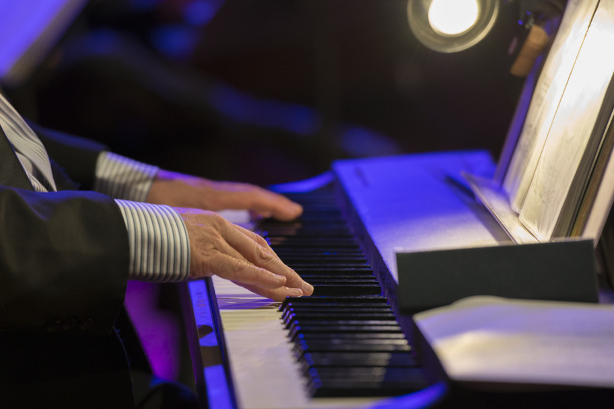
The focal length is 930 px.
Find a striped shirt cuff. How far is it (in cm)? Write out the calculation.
Location: (155, 242)
Edge pixels: (137, 202), (173, 280)
Size in pixels = sqrt((173 - 137)**2 + (280 - 202)**2) = 86 px
Physical size ~ 8.5 cm
Distance = focal length * physical size / size in pixels = 930 * 8.5 / 86 = 91.9 cm
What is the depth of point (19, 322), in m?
0.870
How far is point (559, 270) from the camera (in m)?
0.828
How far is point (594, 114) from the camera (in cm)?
92.6
